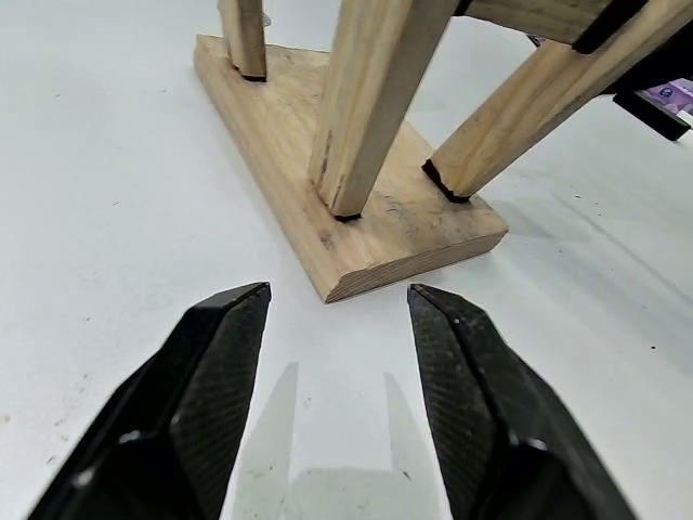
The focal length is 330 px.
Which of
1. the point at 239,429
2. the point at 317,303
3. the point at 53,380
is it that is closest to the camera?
the point at 239,429

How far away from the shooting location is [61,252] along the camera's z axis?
0.139 meters

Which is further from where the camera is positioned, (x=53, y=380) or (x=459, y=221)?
(x=459, y=221)

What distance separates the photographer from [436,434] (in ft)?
0.251

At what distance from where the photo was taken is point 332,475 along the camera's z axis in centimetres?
12.6

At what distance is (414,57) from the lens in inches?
4.19

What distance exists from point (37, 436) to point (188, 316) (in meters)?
0.085

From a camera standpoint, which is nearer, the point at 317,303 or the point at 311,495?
the point at 311,495

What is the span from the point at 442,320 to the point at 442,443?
27 mm

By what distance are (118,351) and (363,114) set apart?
13.0 centimetres

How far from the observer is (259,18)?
0.202 metres

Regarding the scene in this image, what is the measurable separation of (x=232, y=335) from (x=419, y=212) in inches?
6.01

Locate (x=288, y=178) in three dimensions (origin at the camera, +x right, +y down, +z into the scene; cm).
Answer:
(-3.2, -5.4, 17.8)

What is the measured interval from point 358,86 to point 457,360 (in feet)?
0.340

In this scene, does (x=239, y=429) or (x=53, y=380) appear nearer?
(x=239, y=429)

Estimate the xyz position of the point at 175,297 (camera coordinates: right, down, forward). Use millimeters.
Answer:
(-76, 9, 145)

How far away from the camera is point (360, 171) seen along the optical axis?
14.8 centimetres

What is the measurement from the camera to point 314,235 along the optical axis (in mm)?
163

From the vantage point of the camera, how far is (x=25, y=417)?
0.105 m

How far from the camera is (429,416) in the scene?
0.084 m

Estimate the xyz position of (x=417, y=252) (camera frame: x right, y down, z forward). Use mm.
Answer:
(38, -13, 178)

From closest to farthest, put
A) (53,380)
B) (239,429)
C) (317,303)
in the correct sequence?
(239,429), (53,380), (317,303)

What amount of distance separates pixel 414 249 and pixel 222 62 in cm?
18.9
